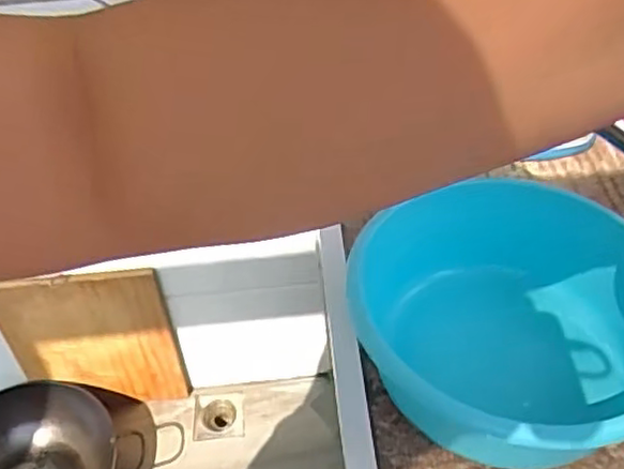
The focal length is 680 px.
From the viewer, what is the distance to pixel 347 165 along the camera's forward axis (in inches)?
8.01

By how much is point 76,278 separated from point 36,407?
35.0 centimetres

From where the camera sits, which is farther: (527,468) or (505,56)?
(527,468)

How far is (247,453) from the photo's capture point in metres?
1.389

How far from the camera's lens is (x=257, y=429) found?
142.3cm

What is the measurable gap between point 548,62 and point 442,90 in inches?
1.13

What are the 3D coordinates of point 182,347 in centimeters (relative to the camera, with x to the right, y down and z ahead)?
(-25.5, 22.1, 137.0)

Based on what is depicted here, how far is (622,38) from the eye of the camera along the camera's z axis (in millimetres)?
166

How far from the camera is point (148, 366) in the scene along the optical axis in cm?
138.9

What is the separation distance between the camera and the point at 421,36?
0.606 ft

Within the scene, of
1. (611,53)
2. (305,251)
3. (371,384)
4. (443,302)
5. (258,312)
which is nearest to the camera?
(611,53)

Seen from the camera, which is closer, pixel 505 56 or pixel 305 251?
pixel 505 56

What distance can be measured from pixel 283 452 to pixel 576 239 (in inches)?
34.46

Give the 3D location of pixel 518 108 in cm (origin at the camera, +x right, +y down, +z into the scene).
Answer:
(5.6, -3.4, 18.3)

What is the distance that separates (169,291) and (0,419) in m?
0.448

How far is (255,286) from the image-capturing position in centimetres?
125.8

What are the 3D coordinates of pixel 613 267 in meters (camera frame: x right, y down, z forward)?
(0.289, 0.030, 0.659)

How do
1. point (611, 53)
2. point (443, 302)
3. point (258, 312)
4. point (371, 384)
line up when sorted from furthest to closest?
point (258, 312), point (443, 302), point (371, 384), point (611, 53)

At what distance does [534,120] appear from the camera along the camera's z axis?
0.186 meters

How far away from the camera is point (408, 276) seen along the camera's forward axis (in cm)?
72.4

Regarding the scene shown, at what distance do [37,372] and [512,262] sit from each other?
101.8cm

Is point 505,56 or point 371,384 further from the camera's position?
point 371,384

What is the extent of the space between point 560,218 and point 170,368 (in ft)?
3.103
